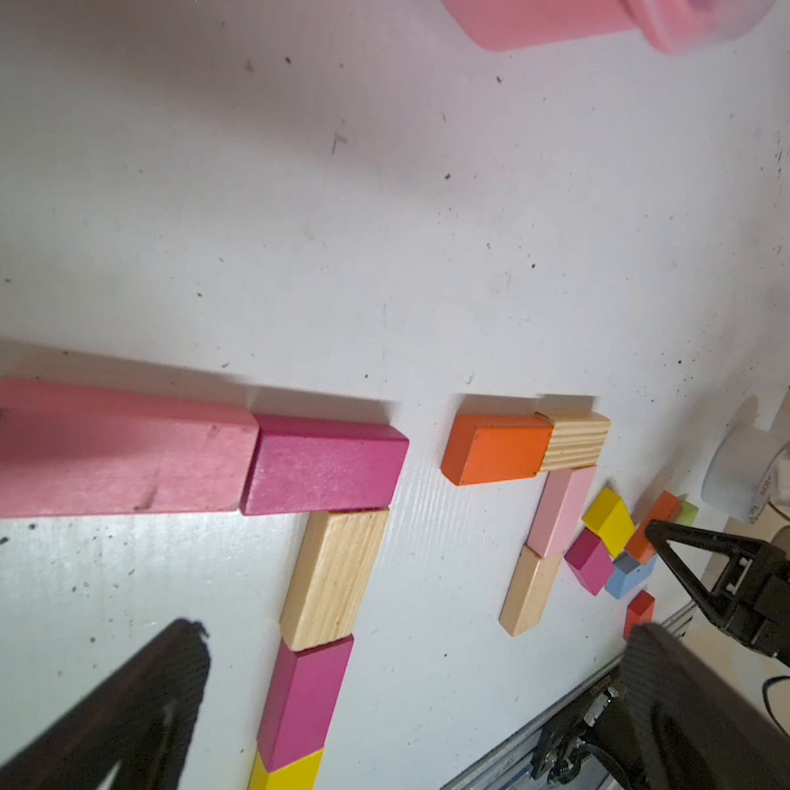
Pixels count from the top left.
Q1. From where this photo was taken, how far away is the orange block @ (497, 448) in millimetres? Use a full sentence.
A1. Seen from the camera, the orange block @ (497, 448) lies at a depth of 212 mm.

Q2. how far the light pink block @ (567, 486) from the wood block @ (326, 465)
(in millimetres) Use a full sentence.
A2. The wood block @ (326, 465) lies at a distance from the light pink block @ (567, 486) of about 171 mm.

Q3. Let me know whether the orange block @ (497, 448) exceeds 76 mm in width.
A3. no

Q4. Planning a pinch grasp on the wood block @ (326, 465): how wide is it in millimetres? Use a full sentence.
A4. To fit around the wood block @ (326, 465), the fingers should spread 31 mm.

